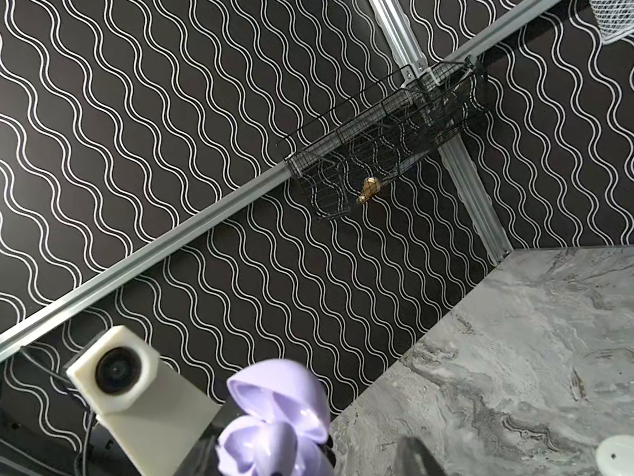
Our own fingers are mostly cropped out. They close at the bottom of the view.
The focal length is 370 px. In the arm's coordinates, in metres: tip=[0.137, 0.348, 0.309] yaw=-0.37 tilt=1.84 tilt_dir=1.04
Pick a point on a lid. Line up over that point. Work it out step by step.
Lid: pixel (276, 390)
Where the gripper would land: below the image
Gap right in the image ≈ -0.007 m
Gap up in the image ≈ 0.033 m
Image right, in the arm's axes = (cos(yaw), sin(yaw)) = (cos(-0.37), sin(-0.37)) = (0.932, -0.362)
Image up, in the arm's axes = (-sin(yaw), cos(yaw)) = (0.362, 0.932)
Move = gap right × image right + gap up × image up = -0.007 × (0.932, -0.362) + 0.033 × (0.362, 0.932) = (0.005, 0.033) m
New position = tip + move = (0.137, 0.348) + (0.005, 0.033) = (0.142, 0.381) m
Distance to move = √(0.005² + 0.033²) = 0.033 m
Lined up to begin with (within 0.02 m)? 0.033 ≥ 0.02, so no
